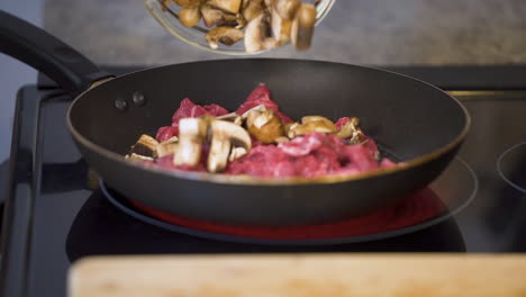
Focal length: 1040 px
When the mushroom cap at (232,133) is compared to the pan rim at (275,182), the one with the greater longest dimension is the pan rim.
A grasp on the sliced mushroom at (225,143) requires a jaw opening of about 1.2 inches.
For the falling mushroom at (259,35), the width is 1.0 inches.
